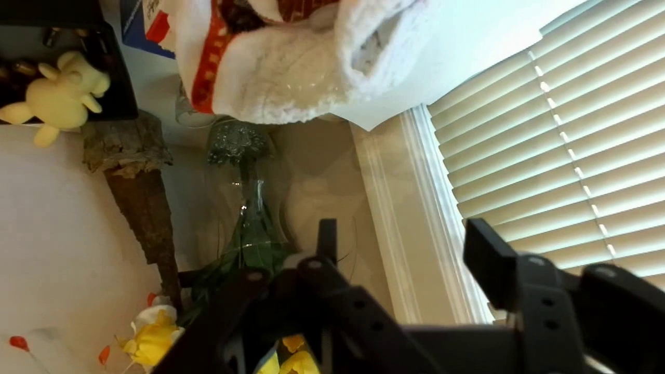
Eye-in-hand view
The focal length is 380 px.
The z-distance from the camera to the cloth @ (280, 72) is 287 millimetres.
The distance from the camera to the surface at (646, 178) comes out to 328 millimetres.
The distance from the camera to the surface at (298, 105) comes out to 293 millimetres.
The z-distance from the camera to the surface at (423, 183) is 471 millimetres.
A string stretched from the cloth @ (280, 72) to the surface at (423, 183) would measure 250 millimetres.
